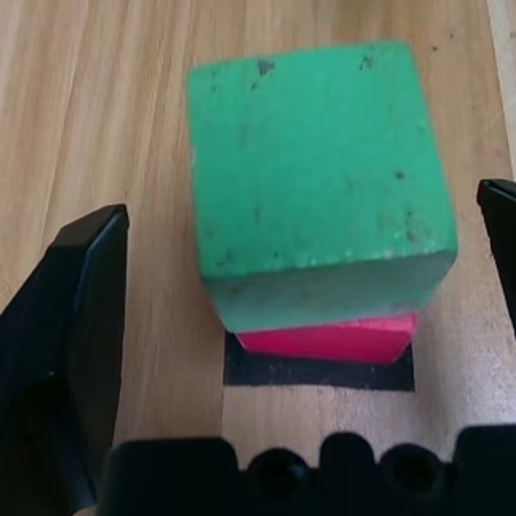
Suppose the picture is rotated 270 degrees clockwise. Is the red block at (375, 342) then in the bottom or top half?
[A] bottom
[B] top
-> B
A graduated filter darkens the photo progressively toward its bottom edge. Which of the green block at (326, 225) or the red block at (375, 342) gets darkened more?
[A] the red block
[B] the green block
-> A
